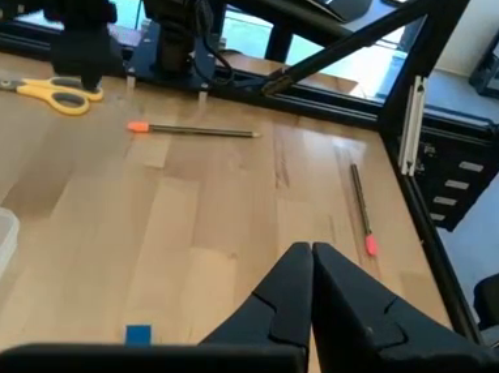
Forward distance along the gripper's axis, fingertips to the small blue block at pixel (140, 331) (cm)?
Still 20 cm.
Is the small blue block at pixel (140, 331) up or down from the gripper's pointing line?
Shift down.
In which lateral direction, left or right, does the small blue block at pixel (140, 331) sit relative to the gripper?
Left, as far as I can tell.
